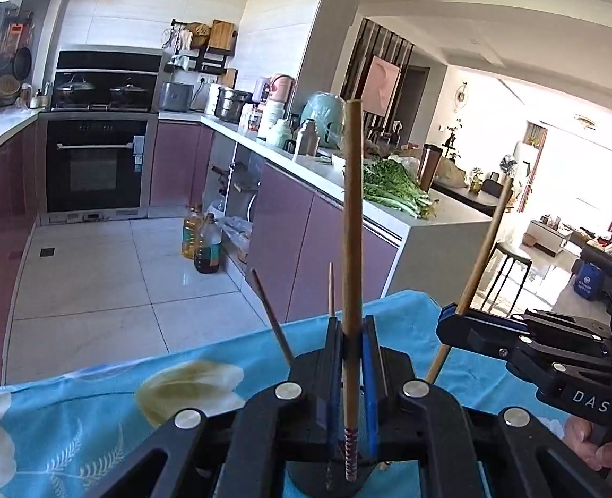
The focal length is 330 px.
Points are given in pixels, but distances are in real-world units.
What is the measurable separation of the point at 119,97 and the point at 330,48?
1.496 metres

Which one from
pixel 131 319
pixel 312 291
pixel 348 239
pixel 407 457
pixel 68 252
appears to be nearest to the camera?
pixel 407 457

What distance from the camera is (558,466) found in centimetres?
4.1

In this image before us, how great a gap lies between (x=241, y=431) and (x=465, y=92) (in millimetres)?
5451

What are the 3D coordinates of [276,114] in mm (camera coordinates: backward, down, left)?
(-1786, -775, 185)

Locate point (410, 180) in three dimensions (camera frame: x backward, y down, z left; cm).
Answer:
(-95.3, -21.1, -31.8)

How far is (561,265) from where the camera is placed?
3.610 meters

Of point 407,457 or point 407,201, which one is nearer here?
point 407,457

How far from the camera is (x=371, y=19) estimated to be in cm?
309.5

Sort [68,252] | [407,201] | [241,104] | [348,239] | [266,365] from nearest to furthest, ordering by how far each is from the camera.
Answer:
[348,239] → [266,365] → [407,201] → [68,252] → [241,104]

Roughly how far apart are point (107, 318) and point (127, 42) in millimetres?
2112

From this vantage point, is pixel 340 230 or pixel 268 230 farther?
pixel 268 230

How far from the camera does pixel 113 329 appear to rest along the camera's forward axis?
127.8 cm

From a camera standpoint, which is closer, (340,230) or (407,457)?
(407,457)

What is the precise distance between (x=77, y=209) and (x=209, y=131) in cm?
113.0

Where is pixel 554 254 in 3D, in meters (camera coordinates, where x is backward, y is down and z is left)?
(-3.781, 0.098, -3.622)

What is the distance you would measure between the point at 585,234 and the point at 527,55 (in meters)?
2.878

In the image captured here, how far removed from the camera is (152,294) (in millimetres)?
1581

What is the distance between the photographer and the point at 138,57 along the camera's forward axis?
1983 mm

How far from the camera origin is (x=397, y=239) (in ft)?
2.784

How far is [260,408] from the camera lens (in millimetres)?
73

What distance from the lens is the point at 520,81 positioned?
3282 mm

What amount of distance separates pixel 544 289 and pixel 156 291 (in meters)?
3.919
